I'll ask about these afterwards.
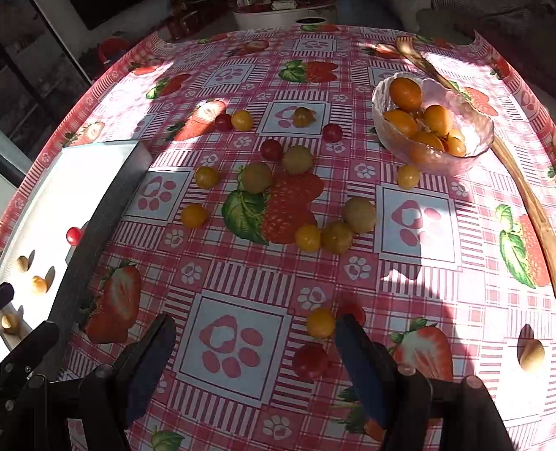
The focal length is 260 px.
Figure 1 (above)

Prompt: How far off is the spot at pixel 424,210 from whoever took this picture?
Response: About 19.6 centimeters.

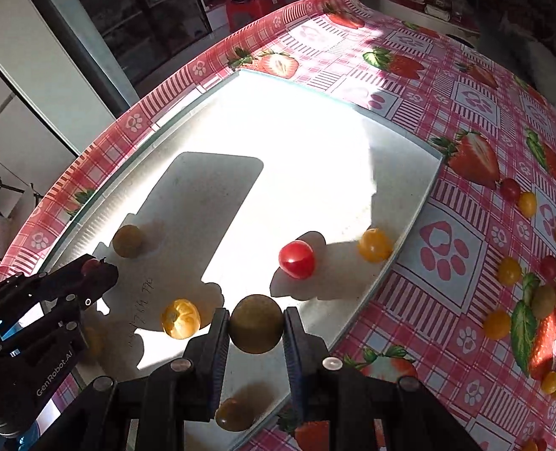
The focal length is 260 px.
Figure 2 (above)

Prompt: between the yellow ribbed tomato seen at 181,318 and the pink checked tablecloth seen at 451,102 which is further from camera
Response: The pink checked tablecloth.

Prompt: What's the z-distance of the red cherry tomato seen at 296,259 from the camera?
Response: About 15.0 centimeters.

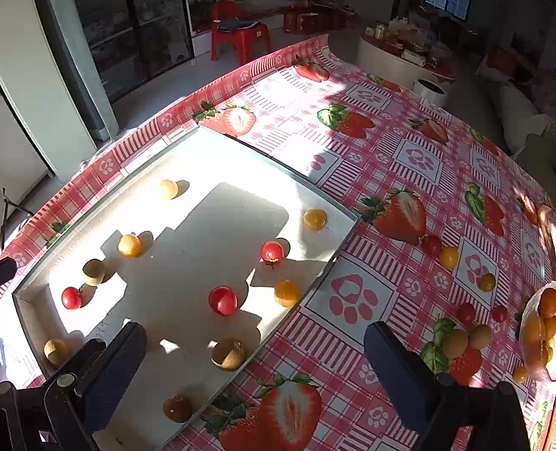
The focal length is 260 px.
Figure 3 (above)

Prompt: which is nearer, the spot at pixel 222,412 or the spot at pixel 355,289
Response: The spot at pixel 222,412.

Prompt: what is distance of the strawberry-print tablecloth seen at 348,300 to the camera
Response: About 21.3 centimeters.

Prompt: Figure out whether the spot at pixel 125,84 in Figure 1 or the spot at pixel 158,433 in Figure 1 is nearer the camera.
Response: The spot at pixel 158,433 in Figure 1.

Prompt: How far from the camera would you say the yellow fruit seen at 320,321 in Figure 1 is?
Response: About 15.0 centimeters.

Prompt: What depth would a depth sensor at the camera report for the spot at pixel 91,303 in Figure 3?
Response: About 18.8 centimeters.

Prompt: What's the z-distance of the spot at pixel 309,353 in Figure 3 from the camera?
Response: About 18.7 centimeters.

